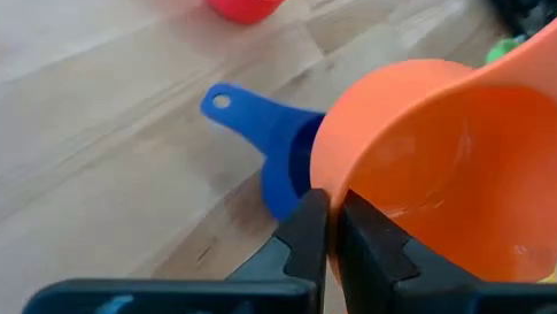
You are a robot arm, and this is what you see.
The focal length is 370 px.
Out of pixel (394,74) and pixel (499,33), the one further from the camera is pixel (499,33).
In the depth comparison of pixel (14,30) and pixel (500,102), the closer one is pixel (500,102).
From the lens, pixel (93,109) is about 0.245 metres away.
The estimated depth of pixel (33,24) from the camera is 0.240 metres.
The distance separating pixel (177,208) and pixel (394,74) is roughly 0.185 metres.
Pixel (177,208) sits 0.254 metres from the camera.
